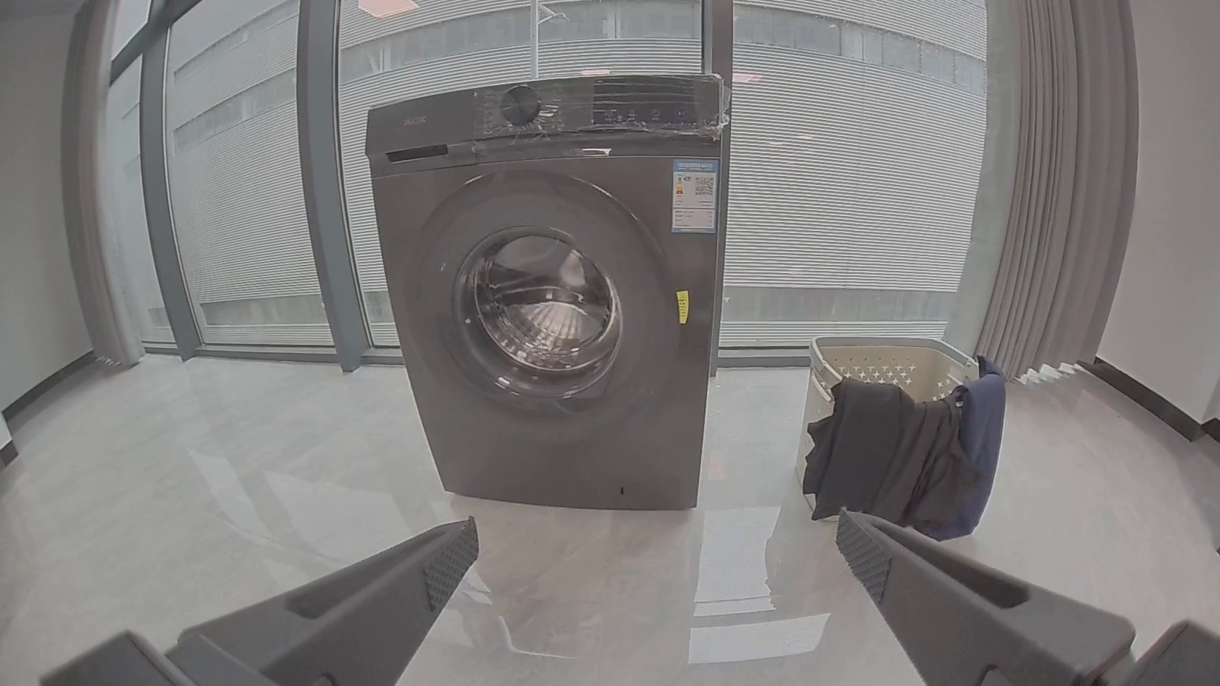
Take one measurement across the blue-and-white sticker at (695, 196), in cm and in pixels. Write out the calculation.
Physical size ≈ 10.7 cm
Edge pixels: (695, 159), (695, 231)
Size in pixels = 231 - 159 = 72 px
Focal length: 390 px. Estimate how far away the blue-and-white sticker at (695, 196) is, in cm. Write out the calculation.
Depth = focal length × physical size / size in pixels = 390 × 10.7 / 72 = 58.0 cm
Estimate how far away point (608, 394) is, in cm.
64.1
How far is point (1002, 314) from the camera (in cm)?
112.2
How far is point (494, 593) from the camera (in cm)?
59.1
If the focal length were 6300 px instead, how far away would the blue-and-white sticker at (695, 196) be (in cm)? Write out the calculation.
Depth = focal length × physical size / size in pixels = 6300 × 10.7 / 72 = 936.2 cm
